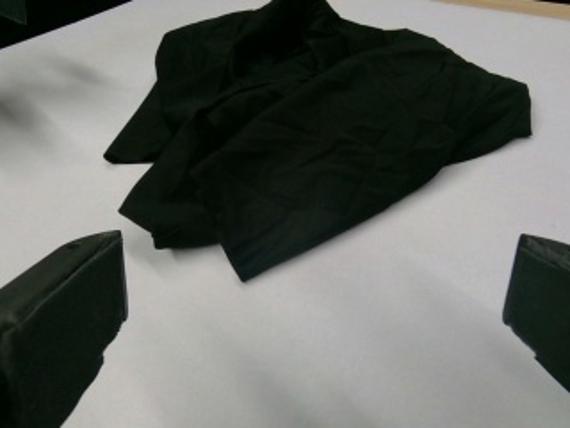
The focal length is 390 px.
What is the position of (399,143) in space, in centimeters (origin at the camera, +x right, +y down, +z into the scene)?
(6.5, -4.0, 22.1)

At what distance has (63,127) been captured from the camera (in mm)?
320

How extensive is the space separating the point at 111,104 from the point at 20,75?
0.541ft

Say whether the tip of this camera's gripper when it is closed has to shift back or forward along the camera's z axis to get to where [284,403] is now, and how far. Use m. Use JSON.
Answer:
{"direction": "forward", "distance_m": 0.034}

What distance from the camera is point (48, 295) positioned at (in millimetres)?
62

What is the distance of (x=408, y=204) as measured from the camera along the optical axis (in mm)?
210

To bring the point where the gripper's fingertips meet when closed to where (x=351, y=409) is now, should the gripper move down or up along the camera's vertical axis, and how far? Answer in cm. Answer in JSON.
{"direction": "down", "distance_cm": 6.5}

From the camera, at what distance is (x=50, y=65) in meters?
0.422

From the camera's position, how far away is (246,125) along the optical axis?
0.690ft

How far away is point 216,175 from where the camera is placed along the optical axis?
0.197 m

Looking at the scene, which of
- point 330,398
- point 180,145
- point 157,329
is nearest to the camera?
point 330,398

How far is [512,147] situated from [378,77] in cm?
9.0

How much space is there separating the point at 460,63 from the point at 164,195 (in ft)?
0.724

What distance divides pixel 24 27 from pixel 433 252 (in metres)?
0.613

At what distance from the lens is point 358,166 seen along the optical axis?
0.697 feet

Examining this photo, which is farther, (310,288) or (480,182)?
(480,182)

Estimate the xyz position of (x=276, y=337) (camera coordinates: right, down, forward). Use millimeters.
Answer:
(-3, 53, 166)

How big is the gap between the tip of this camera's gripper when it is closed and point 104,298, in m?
0.056

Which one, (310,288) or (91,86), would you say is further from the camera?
(91,86)

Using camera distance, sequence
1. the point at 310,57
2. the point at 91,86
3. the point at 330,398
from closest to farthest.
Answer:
the point at 330,398 < the point at 310,57 < the point at 91,86

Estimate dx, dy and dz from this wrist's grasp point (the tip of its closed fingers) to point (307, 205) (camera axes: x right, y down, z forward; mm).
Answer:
(6, -11, 92)

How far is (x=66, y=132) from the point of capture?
1.026 ft

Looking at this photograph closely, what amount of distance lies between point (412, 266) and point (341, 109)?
100 millimetres

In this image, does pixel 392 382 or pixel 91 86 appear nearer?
pixel 392 382

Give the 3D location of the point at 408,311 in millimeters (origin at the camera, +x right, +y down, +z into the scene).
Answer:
(53, 41, 166)

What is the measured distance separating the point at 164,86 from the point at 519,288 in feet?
0.930

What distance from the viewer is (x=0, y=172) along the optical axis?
0.286 metres
